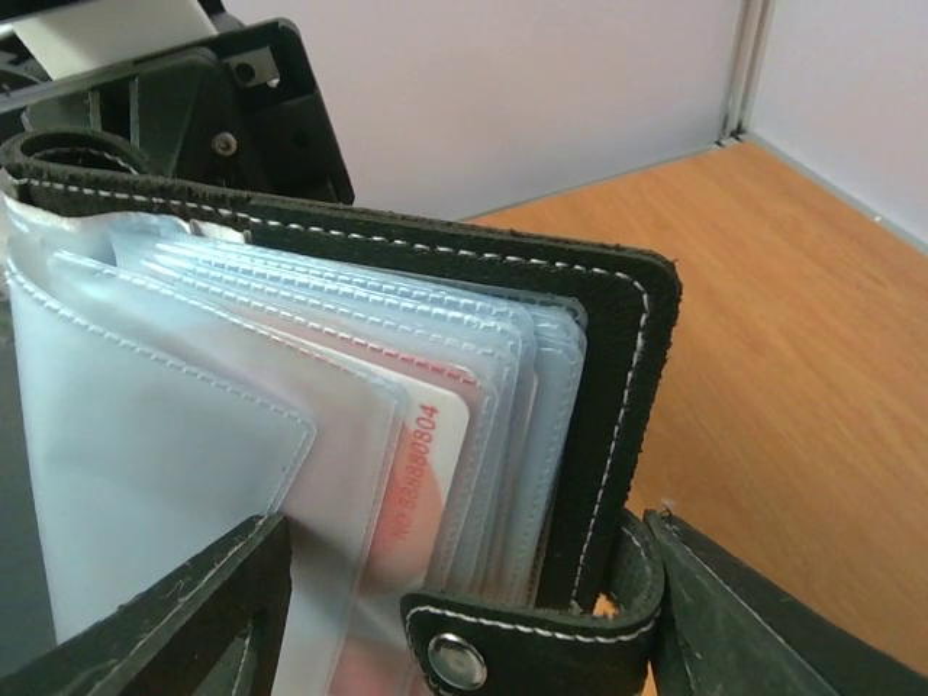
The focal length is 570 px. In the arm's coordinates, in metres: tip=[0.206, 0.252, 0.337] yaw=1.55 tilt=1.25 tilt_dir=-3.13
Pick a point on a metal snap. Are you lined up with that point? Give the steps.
Metal snap: at (456, 660)
Spot straight below the gripper: (463, 545)
Error right in the picture ≈ -0.001 m
Error up in the picture ≈ -0.020 m
Picture right, in the arm's axes = (cos(yaw), sin(yaw)) = (cos(1.55), sin(1.55)) = (0.021, 1.000)
Picture up, in the arm's axes = (-sin(yaw), cos(yaw)) = (-1.000, 0.021)
Move = error right × picture right + error up × picture up = -0.001 × (0.021, 1.000) + (-0.020) × (-1.000, 0.021) = (0.020, -0.001) m
Goal = tip + move = (0.206, 0.252) + (0.020, -0.001) = (0.226, 0.251) m
Length of the move = √(0.020² + (-0.001)²) = 0.02002 m
Lined up (within 0.02 m)? 0.02002 ≥ 0.02, so no
